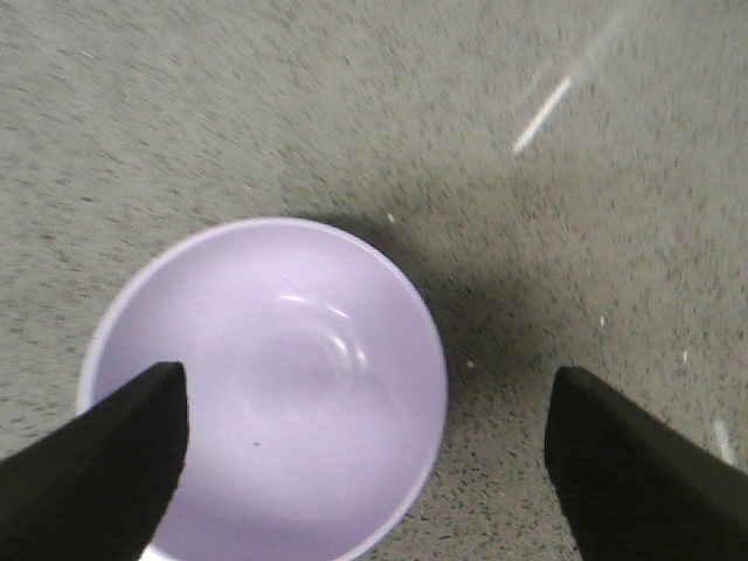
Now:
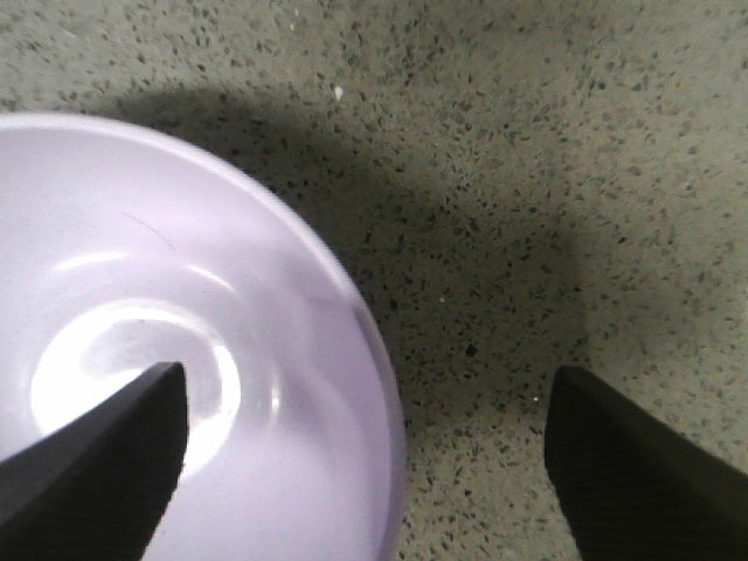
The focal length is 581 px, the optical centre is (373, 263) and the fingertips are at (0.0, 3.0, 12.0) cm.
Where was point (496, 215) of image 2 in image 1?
[481, 284]
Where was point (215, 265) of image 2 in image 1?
[337, 303]
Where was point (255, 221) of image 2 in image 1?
[363, 268]
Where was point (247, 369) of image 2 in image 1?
[353, 366]
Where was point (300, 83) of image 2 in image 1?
[370, 213]
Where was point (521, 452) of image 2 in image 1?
[505, 428]
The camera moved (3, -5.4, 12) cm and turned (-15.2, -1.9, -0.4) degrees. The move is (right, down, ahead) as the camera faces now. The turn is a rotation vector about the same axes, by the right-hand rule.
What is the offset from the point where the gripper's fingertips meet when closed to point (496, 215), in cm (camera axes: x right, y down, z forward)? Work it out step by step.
In image 1: (481, 284)
Lens distortion: small
Corrected for the turn = (481, 284) rotated by (15.2, 1.9, 0.4) degrees = (505, 128)
Disparity in y = 128 - 215 = -87 px
Pixels from centre = 128 - 263 = -135 px
Depth = (focal length · move down - pixels from centre · move ahead) / disparity = (581 · (-5.4) - (-135) · 12) / (-87) = (-3137.4 - (-1620)) / (-87) = -1517.4 / (-87) = 17.4 cm
Right of the camera = (x - centre x) · depth / focal length = (496 - 373) · 17.4 / 581 = 3.7 cm
Down from the camera = (y - centre y) · depth / focal length = (215 - 263) · 17.4 / 581 = -1.4 cm
From the fingertips = (right, down, depth) - fingertips = (3.7, -1.4, 17.4) - (0.0, 3.0, 12.0) = (3.7, -4.4, 5.4) cm
Between the fingers? no
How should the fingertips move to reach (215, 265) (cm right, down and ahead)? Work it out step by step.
In image 1: (337, 303)
Lens distortion: small
Corrected for the turn = (337, 303) rotated by (15.2, 1.9, 0.4) degrees = (356, 147)
Disparity in x = 356 - 215 = 141 px
Pixels from centre = 356 - 373 = -17 px
Depth = (focal length · move right - pixels from centre · move ahead) / disparity = (581 · 3 - (-17) · 12) / 141 = (1743 - (-204)) / 141 = 1947 / 141 = 13.8 cm
Right of the camera = (x - centre x) · depth / focal length = (215 - 373) · 13.8 / 581 = -3.8 cm
Down from the camera = (y - centre y) · depth / focal length = (265 - 263) · 13.8 / 581 = 0.0 cm
From the fingertips = (right, down, depth) - fingertips = (-3.8, 0.0, 13.8) - (0.0, 3.0, 12.0) = (-3.8, -3.0, 1.8) cm
Between the fingers? no
